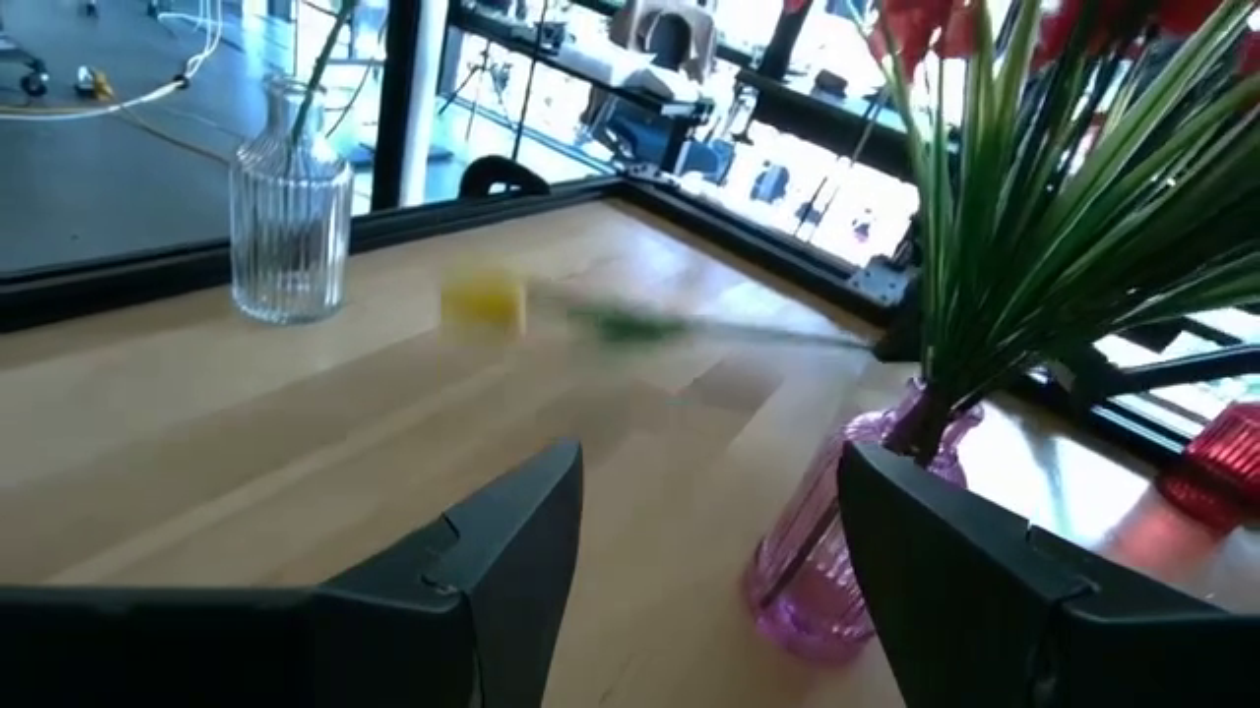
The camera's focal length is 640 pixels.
Operator: How far does the vase located at (290, 174) extend at its longest, in inches? Leave out the unit.
Robot: 5.2
Operator: How far is the vase located at (290, 174) from me, looking through this camera, in inches? Leave out the unit.
Robot: 13.0
